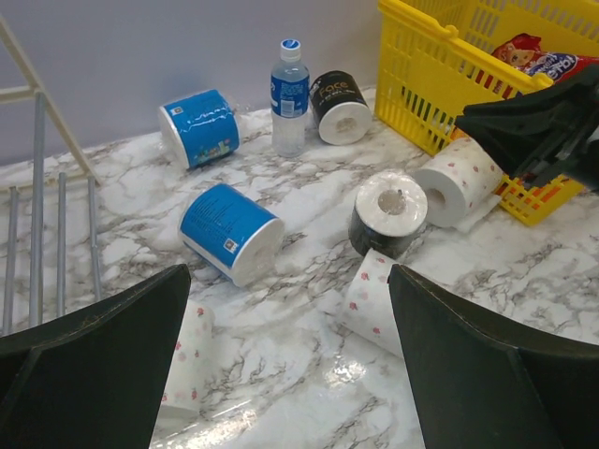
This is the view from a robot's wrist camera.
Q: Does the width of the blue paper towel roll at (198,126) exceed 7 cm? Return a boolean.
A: true
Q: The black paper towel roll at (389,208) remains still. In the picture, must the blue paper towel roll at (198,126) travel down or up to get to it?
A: down
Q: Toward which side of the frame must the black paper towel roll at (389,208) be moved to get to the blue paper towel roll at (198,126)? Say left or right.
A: left
